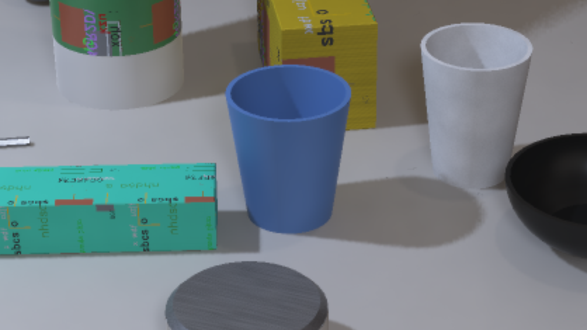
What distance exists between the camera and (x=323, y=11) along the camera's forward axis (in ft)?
3.565

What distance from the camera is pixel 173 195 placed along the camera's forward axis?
0.969 m

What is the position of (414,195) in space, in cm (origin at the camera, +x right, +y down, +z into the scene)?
(7.5, 1.9, 103.3)

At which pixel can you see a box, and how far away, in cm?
[319,21], 107.3 cm

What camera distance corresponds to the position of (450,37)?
104.4 centimetres

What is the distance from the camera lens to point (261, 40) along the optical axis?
1.185m

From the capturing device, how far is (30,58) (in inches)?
47.53

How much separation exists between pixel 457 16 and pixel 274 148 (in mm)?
352

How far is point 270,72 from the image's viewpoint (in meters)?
1.007

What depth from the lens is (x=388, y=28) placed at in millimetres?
1247

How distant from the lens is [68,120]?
44.26 inches

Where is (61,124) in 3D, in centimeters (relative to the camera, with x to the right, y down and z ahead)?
(-15.4, -2.7, 111.9)
